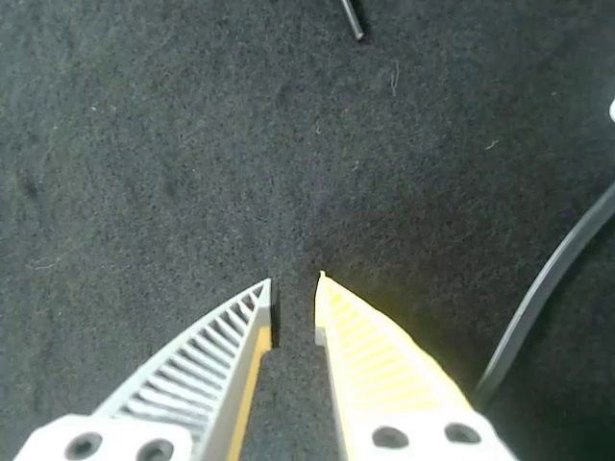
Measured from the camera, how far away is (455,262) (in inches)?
4.93

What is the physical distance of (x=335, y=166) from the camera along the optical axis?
5.36 inches

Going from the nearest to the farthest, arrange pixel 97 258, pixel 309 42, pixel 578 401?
pixel 578 401 → pixel 309 42 → pixel 97 258

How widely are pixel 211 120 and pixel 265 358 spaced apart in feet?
0.27

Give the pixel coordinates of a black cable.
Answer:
[548,287]

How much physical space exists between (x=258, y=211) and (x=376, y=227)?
0.04 metres

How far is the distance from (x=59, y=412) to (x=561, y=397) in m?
0.17

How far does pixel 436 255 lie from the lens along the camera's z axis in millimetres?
127

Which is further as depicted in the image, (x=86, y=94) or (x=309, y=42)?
(x=86, y=94)

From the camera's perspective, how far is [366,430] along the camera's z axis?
7.2cm

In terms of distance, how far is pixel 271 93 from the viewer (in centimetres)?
14.3

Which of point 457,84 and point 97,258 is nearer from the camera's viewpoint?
point 457,84

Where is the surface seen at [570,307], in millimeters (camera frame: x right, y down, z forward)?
(73, 22, 117)

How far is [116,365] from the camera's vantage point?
159mm

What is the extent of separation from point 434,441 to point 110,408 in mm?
58

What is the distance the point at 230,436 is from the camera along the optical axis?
0.09m

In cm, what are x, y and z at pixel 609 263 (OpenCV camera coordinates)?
(8.1, 1.0, 11.4)

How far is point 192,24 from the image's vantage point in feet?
0.50
